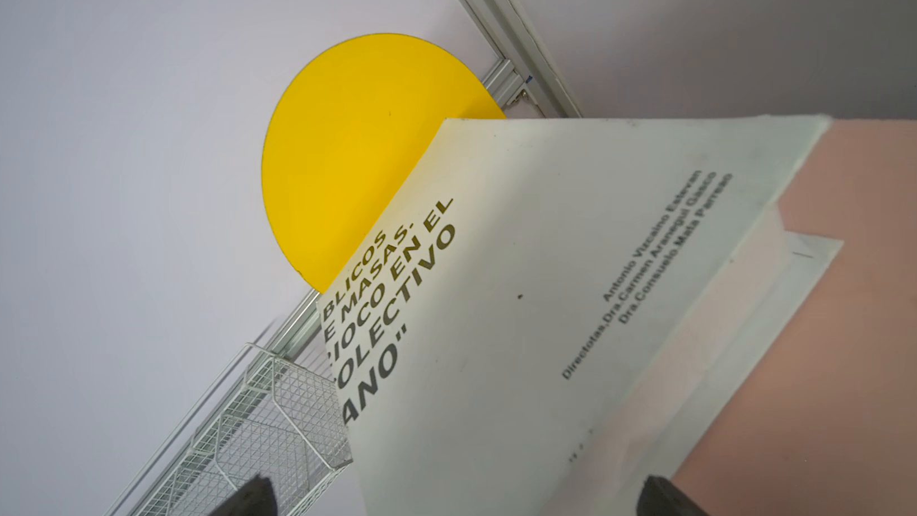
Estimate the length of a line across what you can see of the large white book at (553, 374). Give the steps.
Real size ≈ 17.6 cm
Edges: (337, 377), (747, 372)
Size in pixels = √((747 - 337)² + (377 - 372)²) = 410 px
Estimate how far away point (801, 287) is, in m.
0.115
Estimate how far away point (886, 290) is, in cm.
10.3
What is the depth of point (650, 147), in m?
0.121
